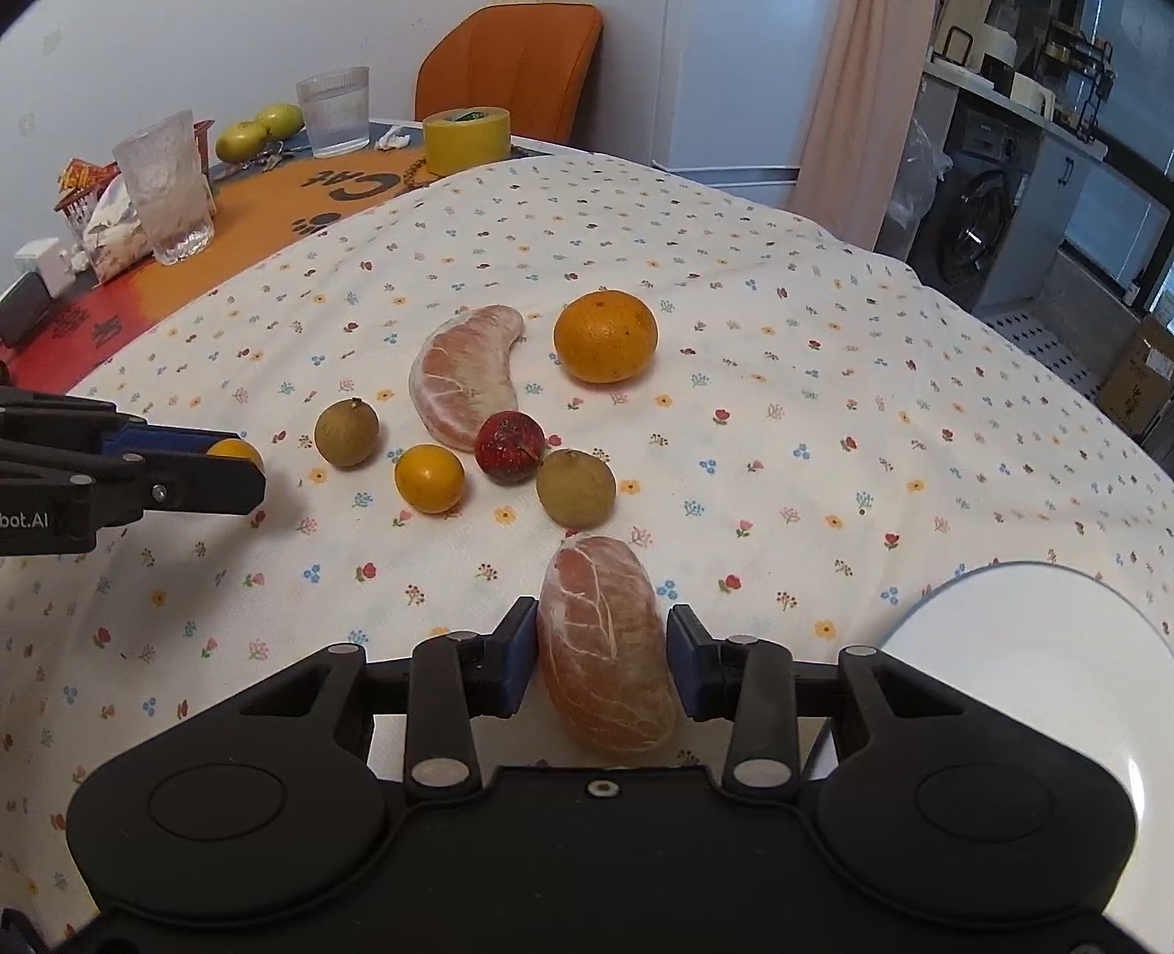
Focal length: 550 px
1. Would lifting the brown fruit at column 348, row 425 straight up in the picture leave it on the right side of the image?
no
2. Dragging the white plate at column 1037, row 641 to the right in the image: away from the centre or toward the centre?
away from the centre
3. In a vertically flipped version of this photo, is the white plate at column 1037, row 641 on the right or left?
right
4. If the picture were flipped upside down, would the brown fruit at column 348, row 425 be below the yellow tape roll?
no
